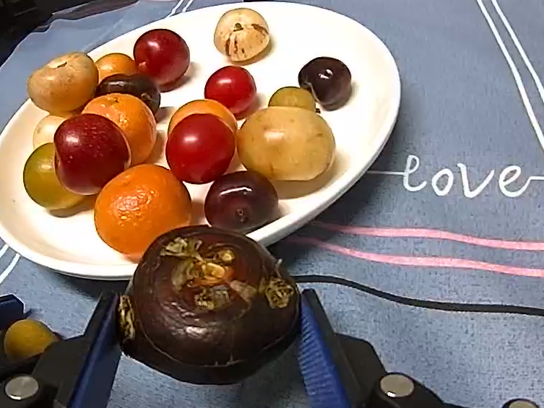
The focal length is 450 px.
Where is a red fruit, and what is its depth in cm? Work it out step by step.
Pixel: (91, 146)
Opposite edges: (57, 176), (117, 125)
Apparent size = sqrt((117 - 57)^2 + (176 - 125)^2) = 79 px
True size: about 3.8 cm
Depth = focal length * true size / apparent size = 450 * 3.8 / 79 = 21.6 cm
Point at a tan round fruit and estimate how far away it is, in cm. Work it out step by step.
Pixel: (283, 143)
Opposite edges: (237, 141), (335, 145)
Apparent size = sqrt((335 - 237)^2 + (145 - 141)^2) = 98 px
True size: about 4.4 cm
Depth = focal length * true size / apparent size = 450 * 4.4 / 98 = 20.2 cm
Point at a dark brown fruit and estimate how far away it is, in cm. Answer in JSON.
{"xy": [207, 305], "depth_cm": 10.5}
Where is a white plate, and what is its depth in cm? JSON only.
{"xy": [63, 243], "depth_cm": 22.6}
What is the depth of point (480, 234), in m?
0.168
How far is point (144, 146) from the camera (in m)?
0.244
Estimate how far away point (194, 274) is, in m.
0.110
